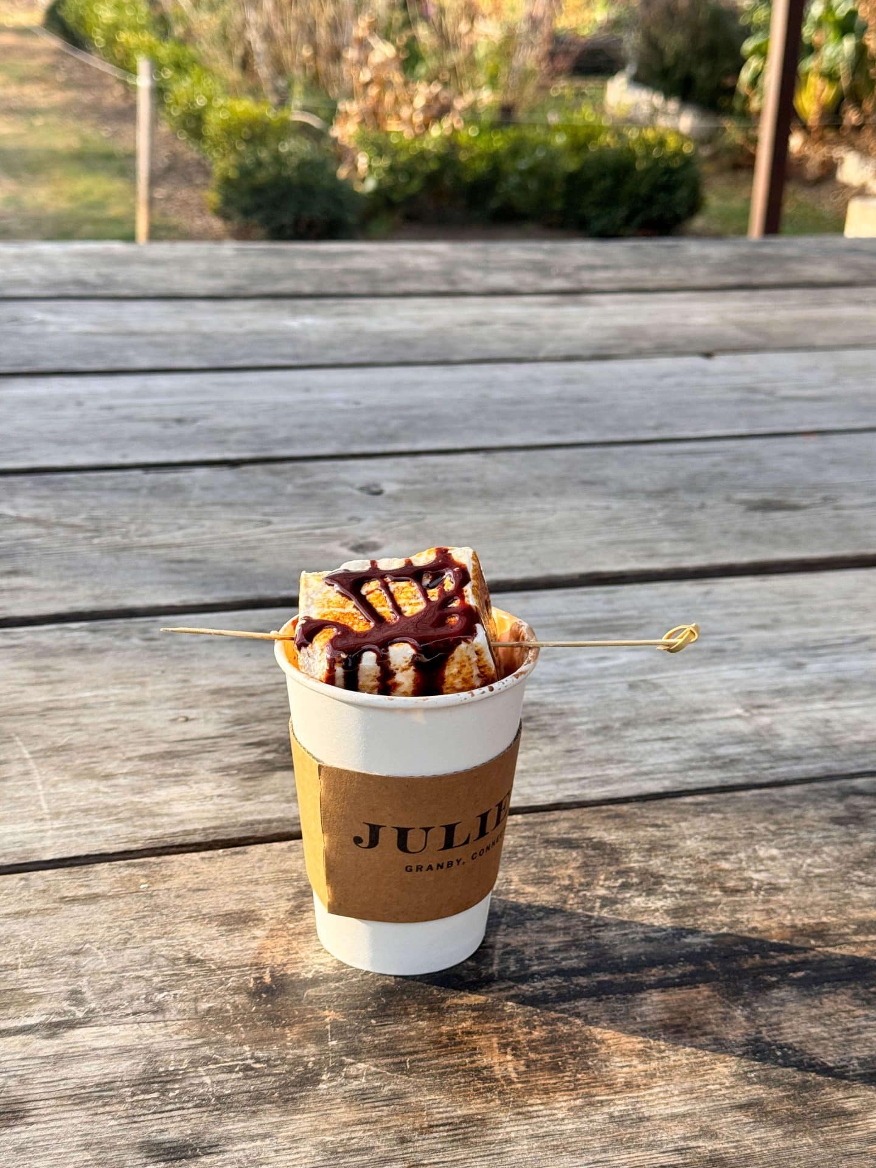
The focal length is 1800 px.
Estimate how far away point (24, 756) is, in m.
0.751
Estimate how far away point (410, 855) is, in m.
0.610
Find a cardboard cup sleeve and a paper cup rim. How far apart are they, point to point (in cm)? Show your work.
Cardboard cup sleeve: pixel (402, 835), depth ≈ 60.8 cm
Paper cup rim: pixel (404, 702), depth ≈ 58.0 cm
Offset across the image ≈ 4.7 cm
Depth offset = 60.8 - 58.0 = 2.8 cm
Distance = √(offset across the image² + depth offset²) = √(4.7² + 2.8²) = 5.5 cm
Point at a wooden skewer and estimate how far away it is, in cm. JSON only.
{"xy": [661, 643], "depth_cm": 60.5}
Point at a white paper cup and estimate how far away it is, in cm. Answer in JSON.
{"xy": [408, 756], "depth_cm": 59.5}
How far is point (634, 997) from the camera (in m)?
0.624
